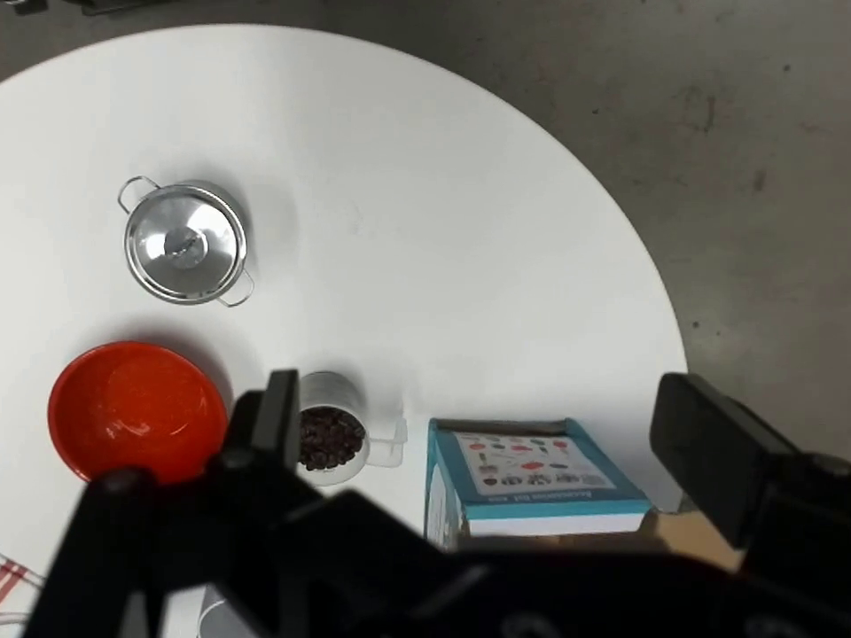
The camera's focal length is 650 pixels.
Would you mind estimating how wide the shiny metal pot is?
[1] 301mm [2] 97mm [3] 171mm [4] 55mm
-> 2
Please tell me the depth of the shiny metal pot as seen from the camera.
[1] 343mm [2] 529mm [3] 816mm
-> 2
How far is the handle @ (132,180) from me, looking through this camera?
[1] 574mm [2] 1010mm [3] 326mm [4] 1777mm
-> 1
